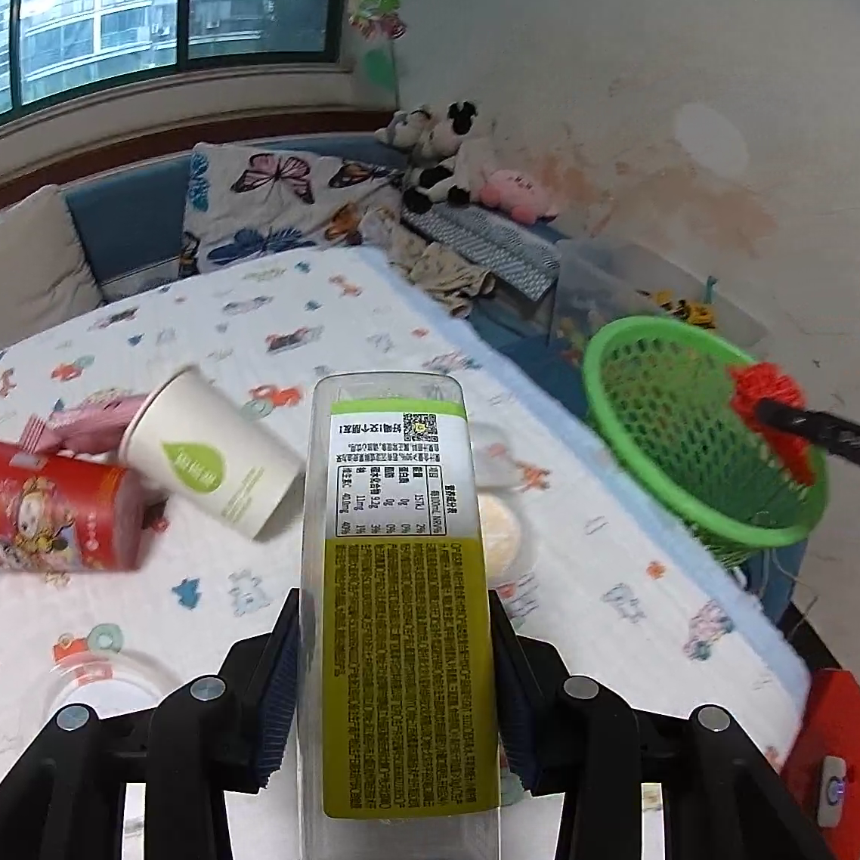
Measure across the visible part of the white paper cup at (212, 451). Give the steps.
Physical size ≈ 5.0 cm
Endpoints: (182, 495), (240, 413)
Apparent size = √((240 − 182)² + (495 − 413)²) = 100 px
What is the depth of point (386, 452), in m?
0.113
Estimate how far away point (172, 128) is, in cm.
98.0
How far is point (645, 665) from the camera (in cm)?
21.9
